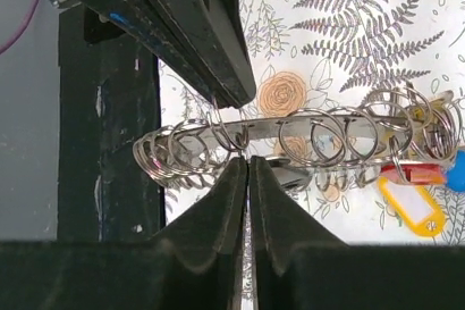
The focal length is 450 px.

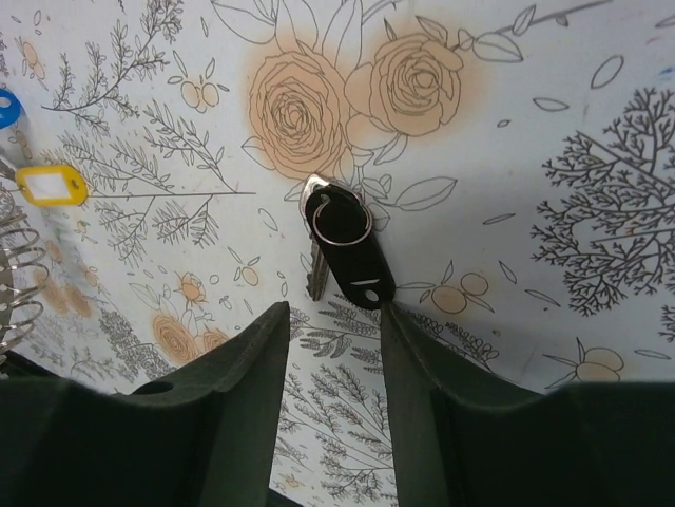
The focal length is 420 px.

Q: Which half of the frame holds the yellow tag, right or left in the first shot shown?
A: right
